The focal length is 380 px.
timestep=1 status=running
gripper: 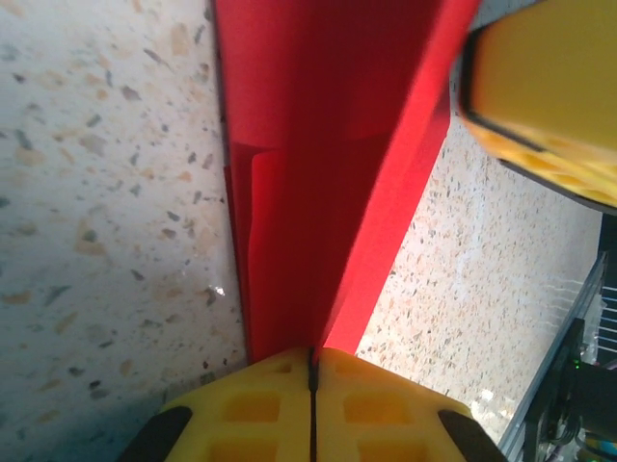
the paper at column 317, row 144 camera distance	7.5 centimeters.
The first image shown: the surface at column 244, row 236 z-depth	7.7 centimeters.
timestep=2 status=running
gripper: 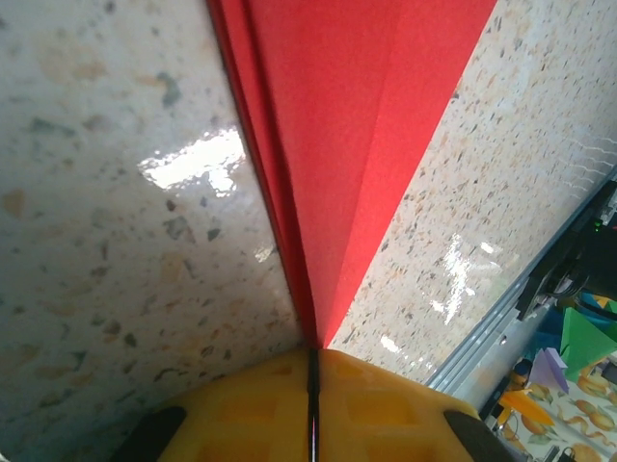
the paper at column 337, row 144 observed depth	6.8 centimeters.
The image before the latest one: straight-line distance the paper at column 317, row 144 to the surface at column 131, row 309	4.6 centimeters.
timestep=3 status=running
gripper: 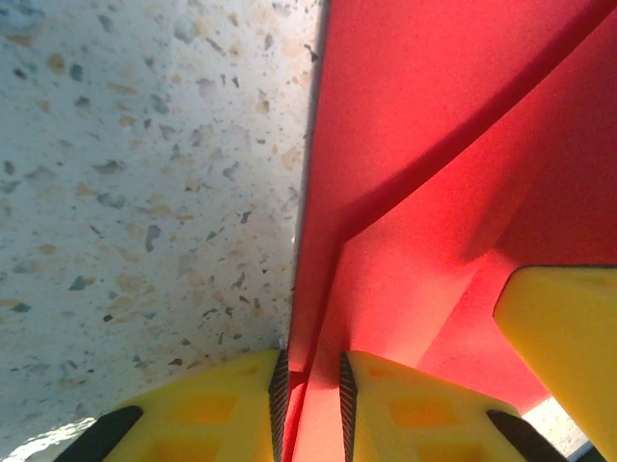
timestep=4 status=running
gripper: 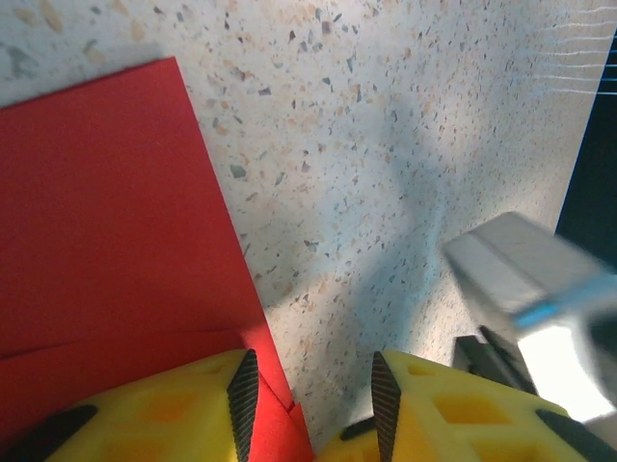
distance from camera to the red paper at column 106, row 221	6.1 centimeters.
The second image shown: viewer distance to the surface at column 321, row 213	7.3 centimeters.
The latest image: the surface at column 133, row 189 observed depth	6.3 centimeters.
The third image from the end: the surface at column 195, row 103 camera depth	4.4 centimeters.
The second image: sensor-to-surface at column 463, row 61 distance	8.3 centimeters.
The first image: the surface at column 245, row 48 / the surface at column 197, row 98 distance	1.3 centimeters.
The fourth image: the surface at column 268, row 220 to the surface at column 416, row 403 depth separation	2.6 centimeters.
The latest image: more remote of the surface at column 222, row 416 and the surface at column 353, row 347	The surface at column 353, row 347.
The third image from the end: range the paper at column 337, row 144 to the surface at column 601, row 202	43.9 centimeters.
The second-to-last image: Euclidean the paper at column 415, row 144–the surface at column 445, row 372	8.9 centimeters.
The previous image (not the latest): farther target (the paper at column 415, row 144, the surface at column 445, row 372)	The surface at column 445, row 372.
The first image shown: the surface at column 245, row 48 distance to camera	6.9 centimeters.
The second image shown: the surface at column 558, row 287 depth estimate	35.4 centimeters.
